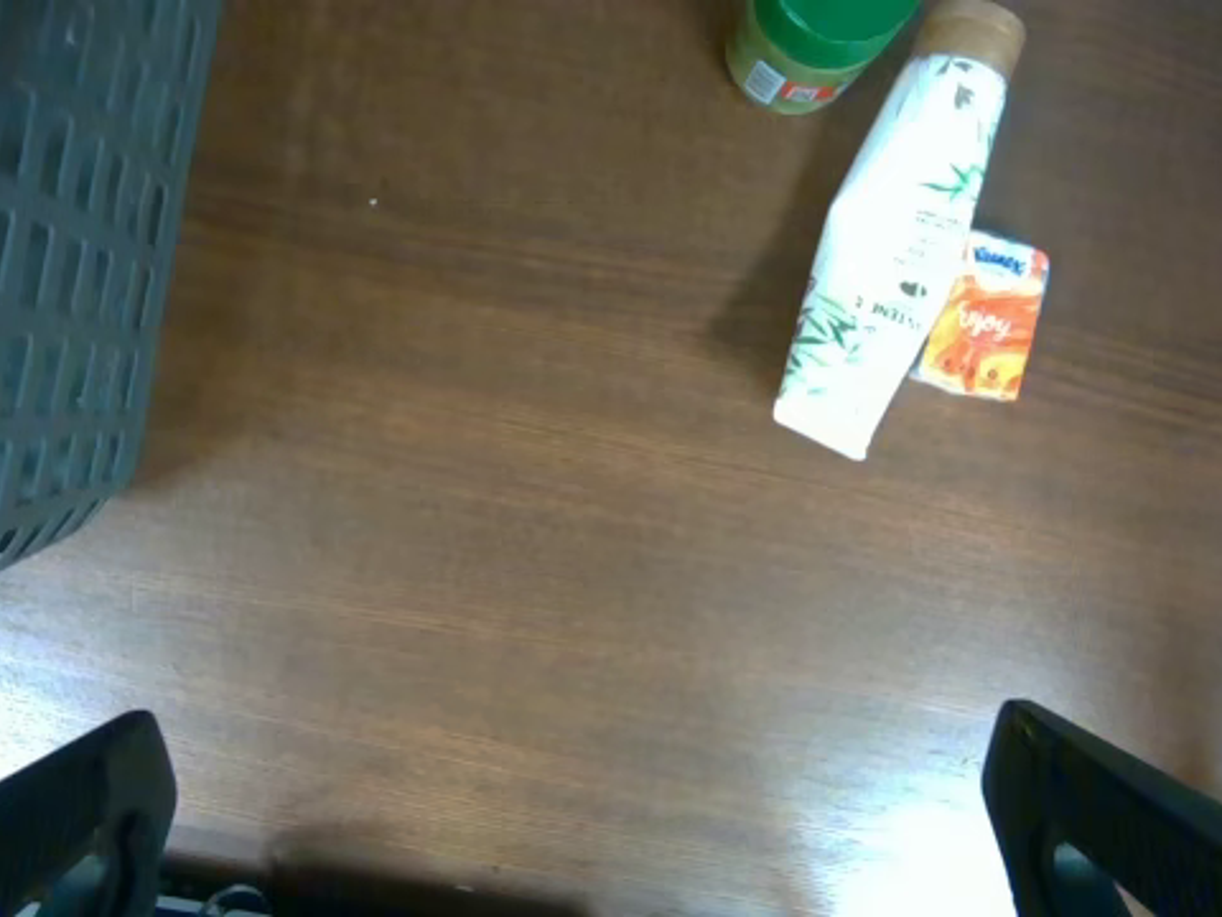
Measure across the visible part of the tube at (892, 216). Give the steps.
Physical size: about 6.4 cm
Endpoints: (838, 191), (963, 249)
Size in the image = sqrt((963 - 838)^2 + (249 - 191)^2) = 138 px
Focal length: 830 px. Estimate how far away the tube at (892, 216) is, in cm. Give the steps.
Depth = focal length * physical size / size in the image = 830 * 6.4 / 138 = 38.5 cm
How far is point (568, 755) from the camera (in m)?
0.43
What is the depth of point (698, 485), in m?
0.42
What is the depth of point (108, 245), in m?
0.33
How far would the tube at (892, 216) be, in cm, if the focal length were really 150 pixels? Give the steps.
Depth = focal length * physical size / size in the image = 150 * 6.4 / 138 = 7.0 cm
